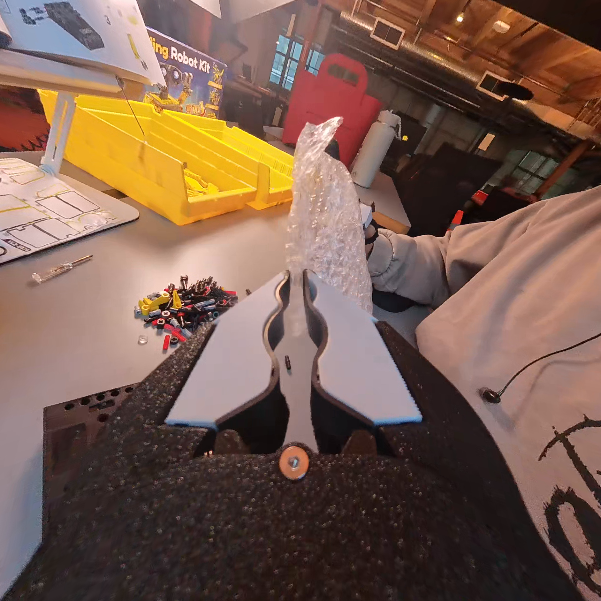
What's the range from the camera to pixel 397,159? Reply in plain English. It's roughly 4.89 m from the lens.
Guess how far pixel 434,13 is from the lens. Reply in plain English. I'd say 4.51 m.
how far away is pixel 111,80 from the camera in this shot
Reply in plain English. 0.30 m from the camera.
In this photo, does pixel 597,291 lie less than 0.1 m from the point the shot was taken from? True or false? False.
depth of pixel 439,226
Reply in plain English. I'd say 1.20 m.
